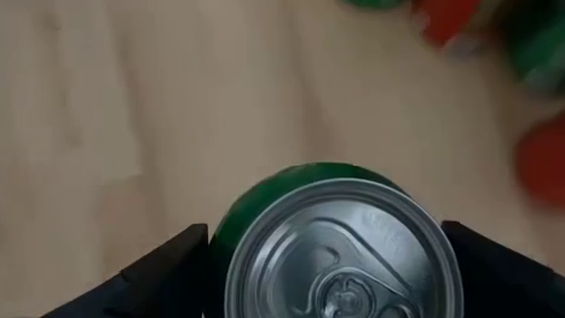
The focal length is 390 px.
- The spot at (x=222, y=116) or the spot at (x=402, y=271), which one's closer?
- The spot at (x=402, y=271)
- From where the camera sits, does the spot at (x=189, y=65) lie nearer than the spot at (x=493, y=185)?
- No
- Could you check if the spot at (x=150, y=40) is closer to the camera than 500 mm?
- Yes
- Can you tell me which is farther away, the spot at (x=362, y=17) or the spot at (x=459, y=240)?
- The spot at (x=362, y=17)
